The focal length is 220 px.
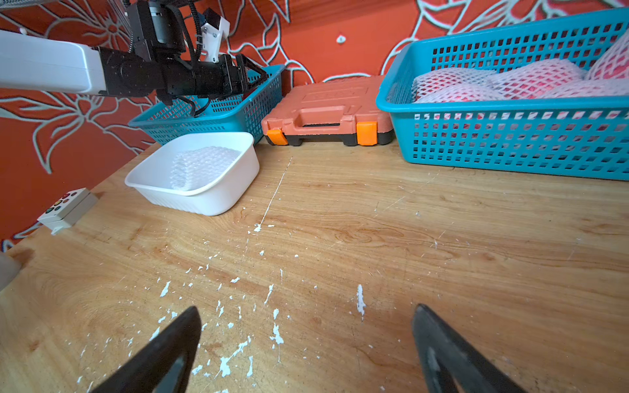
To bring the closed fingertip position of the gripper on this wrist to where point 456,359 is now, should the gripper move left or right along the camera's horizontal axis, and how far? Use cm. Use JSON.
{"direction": "right", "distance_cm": 4.6}

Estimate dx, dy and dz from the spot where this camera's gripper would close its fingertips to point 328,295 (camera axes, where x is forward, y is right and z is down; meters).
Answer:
(0.142, 0.022, 0.054)

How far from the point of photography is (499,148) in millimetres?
268

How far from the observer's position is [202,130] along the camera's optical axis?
1.542 feet

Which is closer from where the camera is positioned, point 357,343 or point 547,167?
point 357,343

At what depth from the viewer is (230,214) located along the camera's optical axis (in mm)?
371

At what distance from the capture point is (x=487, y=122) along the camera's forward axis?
24.9 centimetres

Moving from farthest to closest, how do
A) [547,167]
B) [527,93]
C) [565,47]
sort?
[565,47], [527,93], [547,167]

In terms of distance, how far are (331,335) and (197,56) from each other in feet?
1.598

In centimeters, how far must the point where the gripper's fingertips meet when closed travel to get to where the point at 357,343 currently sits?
13.9

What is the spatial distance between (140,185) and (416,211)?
0.434 meters

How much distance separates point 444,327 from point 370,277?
0.169 m

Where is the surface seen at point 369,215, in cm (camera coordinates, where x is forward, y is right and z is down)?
(30.0, 8.4, 3.1)

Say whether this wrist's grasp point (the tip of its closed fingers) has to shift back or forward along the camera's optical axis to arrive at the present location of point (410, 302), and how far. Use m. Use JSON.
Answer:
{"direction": "forward", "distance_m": 0.118}

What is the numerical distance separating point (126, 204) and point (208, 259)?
0.306m

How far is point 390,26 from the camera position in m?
0.463

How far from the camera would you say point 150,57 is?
0.361 m

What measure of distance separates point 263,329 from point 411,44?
0.509 m

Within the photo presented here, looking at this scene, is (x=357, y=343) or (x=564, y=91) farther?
(x=564, y=91)

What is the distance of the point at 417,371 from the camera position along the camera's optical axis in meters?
0.177

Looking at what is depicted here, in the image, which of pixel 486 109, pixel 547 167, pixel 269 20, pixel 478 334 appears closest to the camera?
pixel 478 334

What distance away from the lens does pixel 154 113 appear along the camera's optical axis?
1.957 ft

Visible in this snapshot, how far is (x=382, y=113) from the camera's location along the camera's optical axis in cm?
36.7

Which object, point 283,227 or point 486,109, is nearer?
point 486,109

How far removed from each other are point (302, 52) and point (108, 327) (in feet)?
2.019

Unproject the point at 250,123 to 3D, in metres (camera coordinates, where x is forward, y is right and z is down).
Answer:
(0.478, -0.124, -0.138)

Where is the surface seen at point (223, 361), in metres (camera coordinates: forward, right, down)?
(0.216, -0.083, 0.156)
